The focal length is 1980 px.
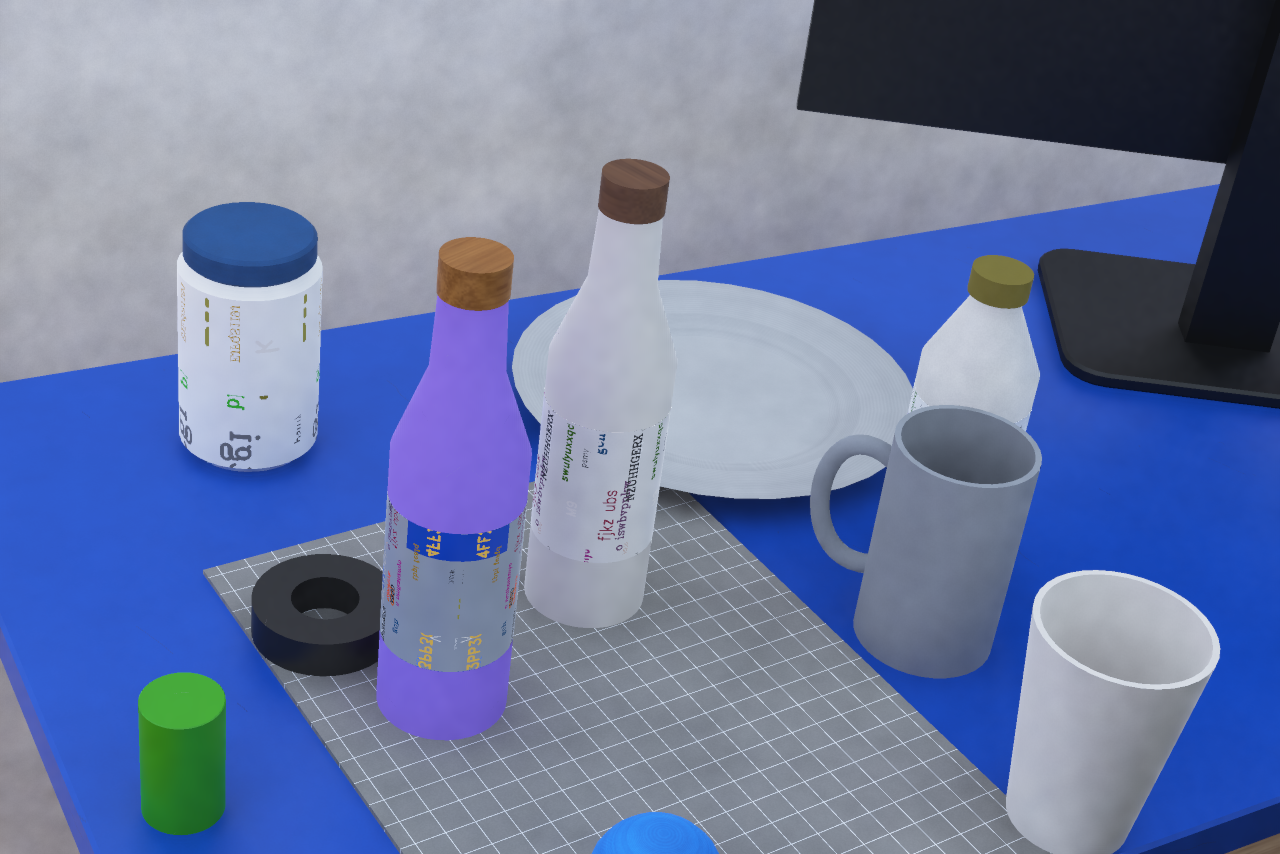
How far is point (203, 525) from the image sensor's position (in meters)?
1.005

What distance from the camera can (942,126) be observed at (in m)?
1.224

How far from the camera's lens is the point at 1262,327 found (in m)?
1.259

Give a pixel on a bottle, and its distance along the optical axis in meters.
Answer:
[605, 416], 0.900 meters

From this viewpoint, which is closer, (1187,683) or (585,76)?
(1187,683)

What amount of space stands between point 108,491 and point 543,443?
246 mm

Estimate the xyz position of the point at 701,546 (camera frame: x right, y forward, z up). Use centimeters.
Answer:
(3.2, 103.4, -6.2)

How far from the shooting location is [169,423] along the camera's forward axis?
1.077 metres

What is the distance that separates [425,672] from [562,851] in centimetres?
9.9

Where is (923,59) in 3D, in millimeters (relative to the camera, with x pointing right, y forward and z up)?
(172, 1201, 223)

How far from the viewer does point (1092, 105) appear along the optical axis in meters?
1.212

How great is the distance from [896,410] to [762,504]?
118 millimetres

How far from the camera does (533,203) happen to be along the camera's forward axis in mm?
1466

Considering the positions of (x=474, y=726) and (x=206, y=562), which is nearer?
(x=474, y=726)

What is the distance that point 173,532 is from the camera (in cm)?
99.7

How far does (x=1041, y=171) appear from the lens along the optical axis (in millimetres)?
1711

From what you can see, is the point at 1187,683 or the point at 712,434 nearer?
the point at 1187,683

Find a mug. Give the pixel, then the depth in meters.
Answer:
[935,535], 0.926 meters

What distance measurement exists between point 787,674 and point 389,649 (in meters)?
0.200
